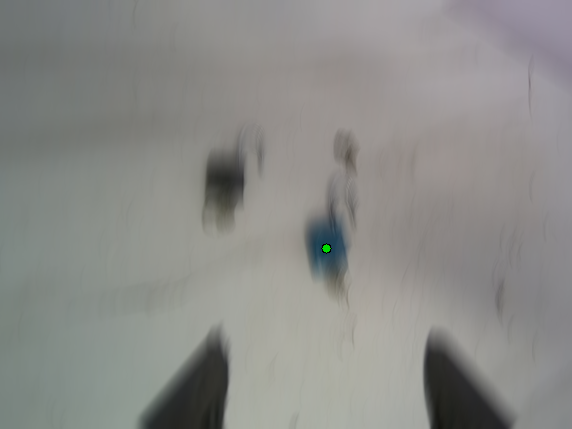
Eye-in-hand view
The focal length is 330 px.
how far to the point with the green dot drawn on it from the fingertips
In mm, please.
211

